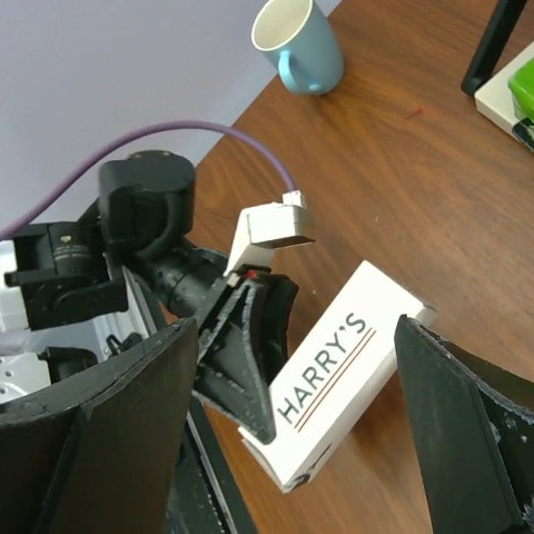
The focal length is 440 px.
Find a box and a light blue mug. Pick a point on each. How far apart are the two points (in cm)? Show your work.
Box: at (340, 366), depth ~ 30.6 cm
Light blue mug: at (308, 67), depth ~ 50.4 cm
Difference in the image plane ~ 30.4 cm
Depth difference = 50.4 - 30.6 = 19.8 cm
Distance = sqrt(difference in the image plane**2 + depth difference**2) = sqrt(30.4**2 + 19.8**2) = 36.3 cm
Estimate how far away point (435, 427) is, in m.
0.106
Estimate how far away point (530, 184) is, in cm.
38.9
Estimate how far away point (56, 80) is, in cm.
52.2
